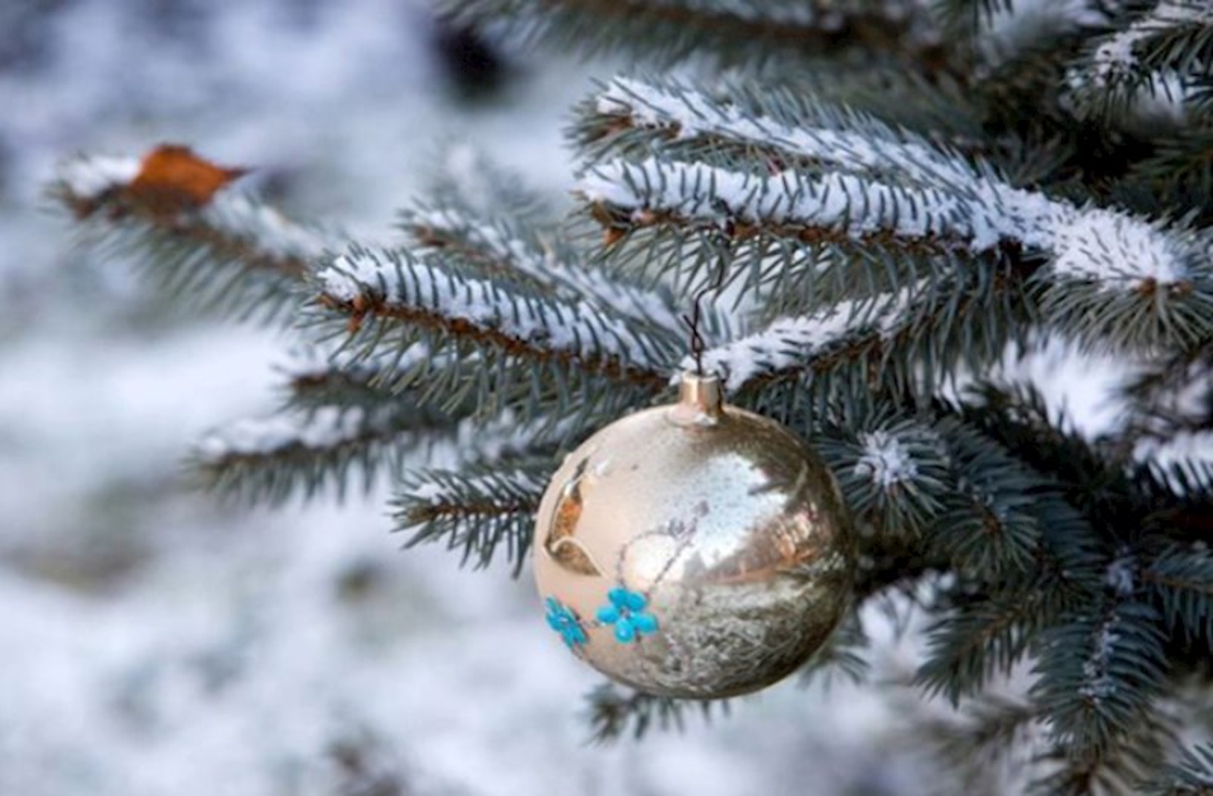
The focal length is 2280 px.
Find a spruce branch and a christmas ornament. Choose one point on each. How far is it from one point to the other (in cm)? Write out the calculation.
Spruce branch: pixel (752, 131), depth ≈ 50.3 cm
Christmas ornament: pixel (695, 549), depth ≈ 49.1 cm
Difference in the image plane ≈ 9.3 cm
Depth difference = 50.3 - 49.1 = 1.2 cm
Distance = sqrt(difference in the image plane^2 + depth difference^2) = sqrt(9.3^2 + 1.2^2) = 9.4 cm
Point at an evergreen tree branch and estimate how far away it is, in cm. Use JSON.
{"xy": [493, 338], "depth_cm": 51.4}
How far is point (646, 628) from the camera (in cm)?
49.6
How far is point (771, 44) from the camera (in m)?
0.675
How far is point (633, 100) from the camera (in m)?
0.505
